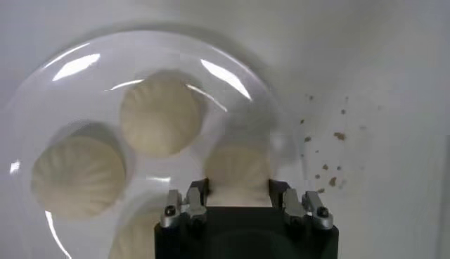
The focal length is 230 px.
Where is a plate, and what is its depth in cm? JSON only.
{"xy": [67, 97], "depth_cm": 23.2}
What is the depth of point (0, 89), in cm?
23.8
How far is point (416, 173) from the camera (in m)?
0.287
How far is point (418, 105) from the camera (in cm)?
28.6
